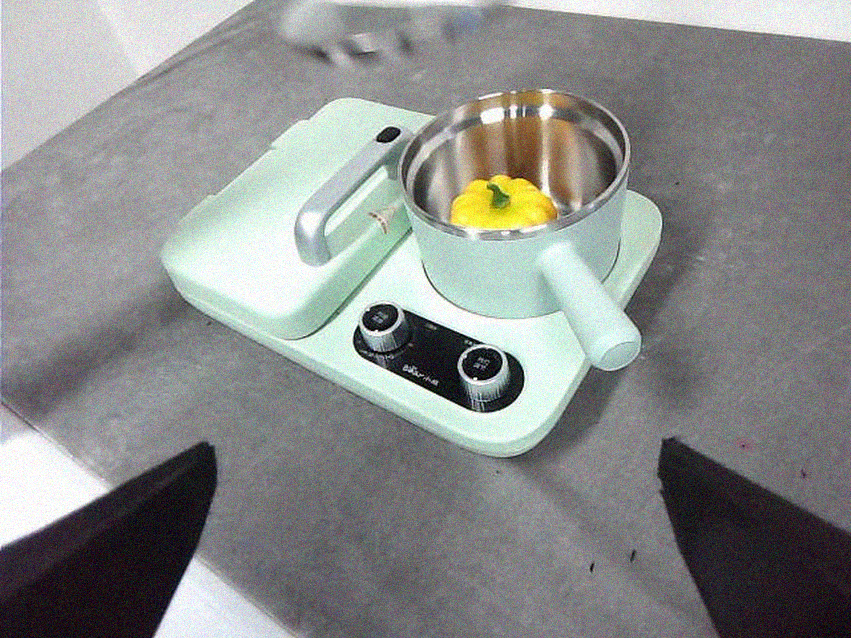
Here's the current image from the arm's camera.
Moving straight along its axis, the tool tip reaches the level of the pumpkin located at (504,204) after 11.6 inches.
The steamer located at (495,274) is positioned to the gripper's right.
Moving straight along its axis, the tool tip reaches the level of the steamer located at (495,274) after 10.9 inches.
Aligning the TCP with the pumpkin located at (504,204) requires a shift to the right.
